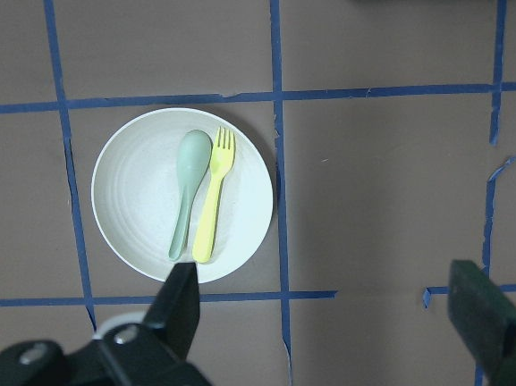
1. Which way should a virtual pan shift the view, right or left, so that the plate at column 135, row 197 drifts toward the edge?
Right
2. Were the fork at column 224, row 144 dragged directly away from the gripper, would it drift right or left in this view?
Left
